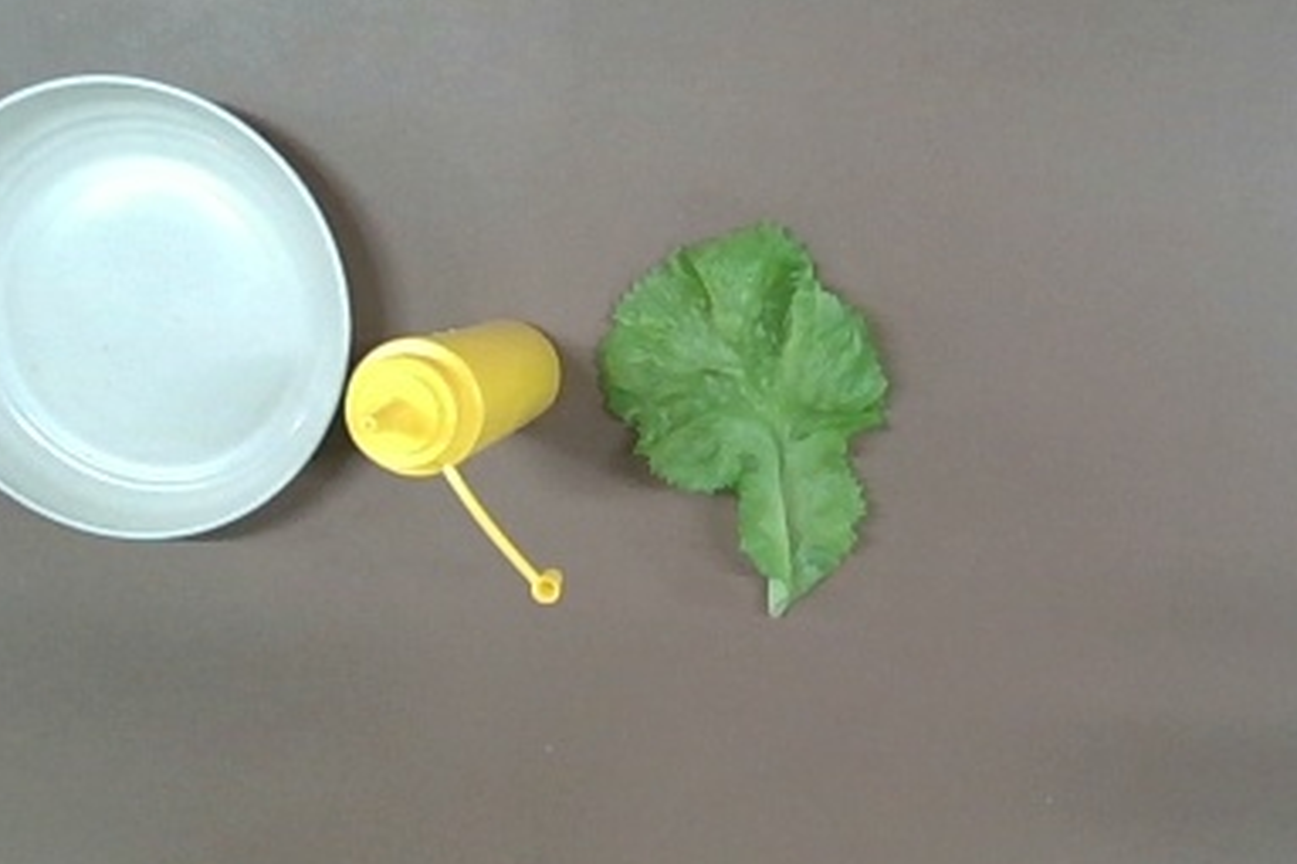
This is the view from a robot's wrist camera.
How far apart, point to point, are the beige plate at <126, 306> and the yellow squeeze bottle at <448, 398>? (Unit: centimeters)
23.8
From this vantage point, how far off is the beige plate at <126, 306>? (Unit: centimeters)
57.9
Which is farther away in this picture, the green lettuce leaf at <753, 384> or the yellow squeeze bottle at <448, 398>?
green lettuce leaf
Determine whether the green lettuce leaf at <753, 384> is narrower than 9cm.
no
